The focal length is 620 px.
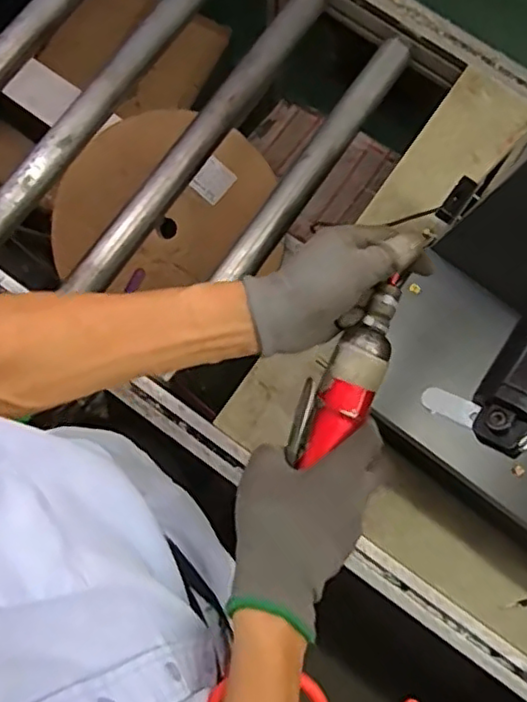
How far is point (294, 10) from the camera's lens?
855 millimetres

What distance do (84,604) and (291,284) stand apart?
229mm

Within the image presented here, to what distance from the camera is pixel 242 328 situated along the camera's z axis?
1.438 ft

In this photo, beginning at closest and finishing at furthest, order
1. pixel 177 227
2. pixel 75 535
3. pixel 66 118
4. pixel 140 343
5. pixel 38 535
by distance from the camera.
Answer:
pixel 38 535
pixel 75 535
pixel 140 343
pixel 66 118
pixel 177 227

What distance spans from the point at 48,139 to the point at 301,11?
0.406 m

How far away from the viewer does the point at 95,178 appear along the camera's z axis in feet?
3.404

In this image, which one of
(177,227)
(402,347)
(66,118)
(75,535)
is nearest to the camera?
(75,535)

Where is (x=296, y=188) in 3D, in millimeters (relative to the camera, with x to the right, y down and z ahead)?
(45, -224, 829)

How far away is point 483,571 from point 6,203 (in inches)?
29.45

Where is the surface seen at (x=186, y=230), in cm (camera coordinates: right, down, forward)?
(-12.8, -20.3, 101.8)

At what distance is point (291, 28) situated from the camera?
0.853 m

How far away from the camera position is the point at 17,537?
306 millimetres

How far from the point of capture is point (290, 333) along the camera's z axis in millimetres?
447

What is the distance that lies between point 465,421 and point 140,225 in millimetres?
548

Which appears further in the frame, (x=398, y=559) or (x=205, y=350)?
(x=398, y=559)

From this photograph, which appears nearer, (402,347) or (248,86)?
(402,347)

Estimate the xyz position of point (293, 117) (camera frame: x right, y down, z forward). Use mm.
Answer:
(63, -492, 1257)

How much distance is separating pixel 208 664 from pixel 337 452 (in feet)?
0.533

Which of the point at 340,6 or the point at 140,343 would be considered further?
the point at 340,6

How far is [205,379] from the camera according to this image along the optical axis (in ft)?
4.780

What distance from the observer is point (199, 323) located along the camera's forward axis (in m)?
0.431

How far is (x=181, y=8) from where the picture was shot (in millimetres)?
859

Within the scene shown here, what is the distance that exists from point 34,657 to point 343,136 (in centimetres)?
73.8
